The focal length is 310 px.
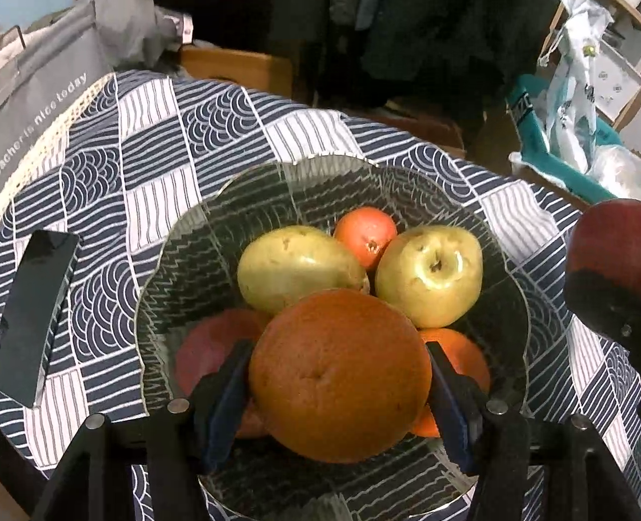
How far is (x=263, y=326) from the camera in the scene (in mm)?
158

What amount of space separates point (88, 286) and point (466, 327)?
307 mm

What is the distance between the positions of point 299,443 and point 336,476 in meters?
0.12

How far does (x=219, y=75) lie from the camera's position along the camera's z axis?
0.66m

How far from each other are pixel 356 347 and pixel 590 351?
289 millimetres

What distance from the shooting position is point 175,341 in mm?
189

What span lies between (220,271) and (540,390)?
0.26 m

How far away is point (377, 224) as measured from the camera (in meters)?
0.20

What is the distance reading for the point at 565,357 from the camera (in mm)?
189

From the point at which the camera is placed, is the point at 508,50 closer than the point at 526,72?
Yes

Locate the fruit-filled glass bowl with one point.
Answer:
(493,294)

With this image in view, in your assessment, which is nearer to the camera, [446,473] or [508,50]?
[446,473]

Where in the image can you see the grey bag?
[13, 117]

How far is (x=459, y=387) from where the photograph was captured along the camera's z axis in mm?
80

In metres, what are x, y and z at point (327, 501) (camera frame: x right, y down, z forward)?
(0.002, 0.157, 0.156)

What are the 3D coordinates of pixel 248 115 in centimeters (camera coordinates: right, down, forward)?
(-7.0, -13.9, 26.6)

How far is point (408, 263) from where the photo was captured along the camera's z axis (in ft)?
0.51

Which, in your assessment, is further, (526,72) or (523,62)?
(526,72)

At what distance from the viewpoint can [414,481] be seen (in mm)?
163
